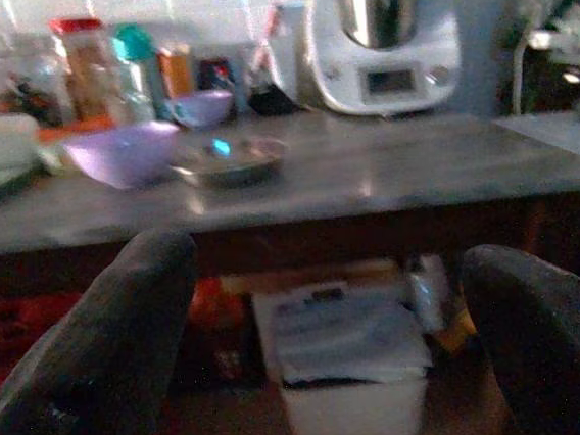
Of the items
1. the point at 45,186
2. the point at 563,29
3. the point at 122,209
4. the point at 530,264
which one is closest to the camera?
the point at 530,264

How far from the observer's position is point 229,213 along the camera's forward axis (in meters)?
0.425

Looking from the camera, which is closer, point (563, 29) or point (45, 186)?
point (45, 186)

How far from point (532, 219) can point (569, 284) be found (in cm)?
43.3

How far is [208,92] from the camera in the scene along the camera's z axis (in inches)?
36.64

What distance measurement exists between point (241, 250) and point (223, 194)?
75 mm

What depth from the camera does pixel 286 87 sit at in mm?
948

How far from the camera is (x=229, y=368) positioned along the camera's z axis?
111.5 cm

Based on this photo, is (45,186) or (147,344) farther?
(45,186)

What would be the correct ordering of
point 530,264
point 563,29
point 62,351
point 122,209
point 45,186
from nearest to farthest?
point 62,351
point 530,264
point 122,209
point 45,186
point 563,29

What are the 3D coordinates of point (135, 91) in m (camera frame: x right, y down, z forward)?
(-0.276, -0.225, 0.747)

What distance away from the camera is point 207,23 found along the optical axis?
38.77 inches

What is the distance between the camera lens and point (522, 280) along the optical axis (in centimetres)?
7.8

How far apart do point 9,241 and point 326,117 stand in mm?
592

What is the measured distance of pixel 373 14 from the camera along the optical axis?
766 millimetres

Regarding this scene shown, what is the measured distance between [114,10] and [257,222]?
811 millimetres

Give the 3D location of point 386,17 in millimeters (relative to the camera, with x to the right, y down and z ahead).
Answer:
(178, -368, 760)

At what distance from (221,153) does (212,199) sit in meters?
0.122

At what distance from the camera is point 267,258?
0.454m

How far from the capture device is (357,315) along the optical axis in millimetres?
939

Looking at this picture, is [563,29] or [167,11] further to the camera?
[167,11]

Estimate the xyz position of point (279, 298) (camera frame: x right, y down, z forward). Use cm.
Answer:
(-2.6, 19.5, 99.2)

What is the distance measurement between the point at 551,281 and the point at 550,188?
1.360 feet
